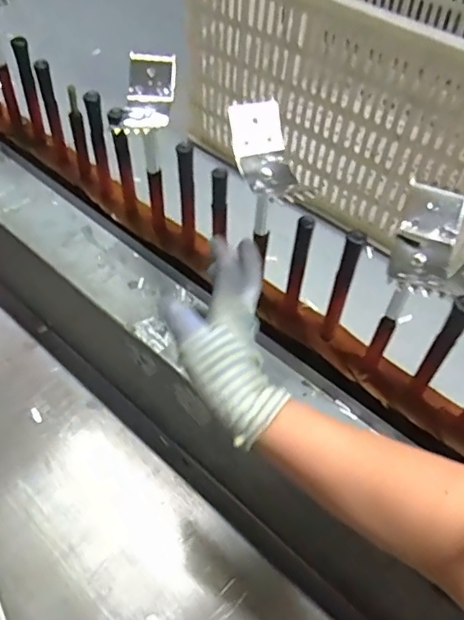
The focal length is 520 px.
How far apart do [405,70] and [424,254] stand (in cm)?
20.9

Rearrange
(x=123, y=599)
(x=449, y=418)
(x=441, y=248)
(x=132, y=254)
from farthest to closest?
(x=132, y=254) → (x=123, y=599) → (x=449, y=418) → (x=441, y=248)

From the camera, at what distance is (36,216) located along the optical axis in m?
0.675

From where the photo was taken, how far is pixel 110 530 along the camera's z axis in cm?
60.5

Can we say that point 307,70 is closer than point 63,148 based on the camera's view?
Yes

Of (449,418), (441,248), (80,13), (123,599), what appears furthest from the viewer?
(80,13)

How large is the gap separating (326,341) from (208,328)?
0.175m

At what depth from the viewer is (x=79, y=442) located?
0.670m

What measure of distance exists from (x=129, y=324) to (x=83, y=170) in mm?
239

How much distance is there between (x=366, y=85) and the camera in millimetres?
550

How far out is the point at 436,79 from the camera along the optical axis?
48.7cm

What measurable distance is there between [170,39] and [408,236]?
0.747 meters

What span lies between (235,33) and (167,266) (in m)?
0.281

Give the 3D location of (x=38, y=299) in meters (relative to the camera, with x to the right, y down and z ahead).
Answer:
(-0.276, -0.015, 0.746)

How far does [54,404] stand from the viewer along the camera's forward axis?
2.290ft

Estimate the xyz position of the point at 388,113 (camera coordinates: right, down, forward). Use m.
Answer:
(0.164, -0.205, 0.551)

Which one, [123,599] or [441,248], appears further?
[123,599]

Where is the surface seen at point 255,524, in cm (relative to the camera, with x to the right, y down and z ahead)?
(2.9, 25.6, 62.0)

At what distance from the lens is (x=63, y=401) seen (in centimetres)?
70.0

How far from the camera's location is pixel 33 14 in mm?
1051

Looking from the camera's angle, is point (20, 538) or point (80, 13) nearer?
point (20, 538)

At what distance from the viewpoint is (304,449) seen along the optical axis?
0.405m

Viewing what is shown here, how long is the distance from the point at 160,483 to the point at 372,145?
1.537 ft
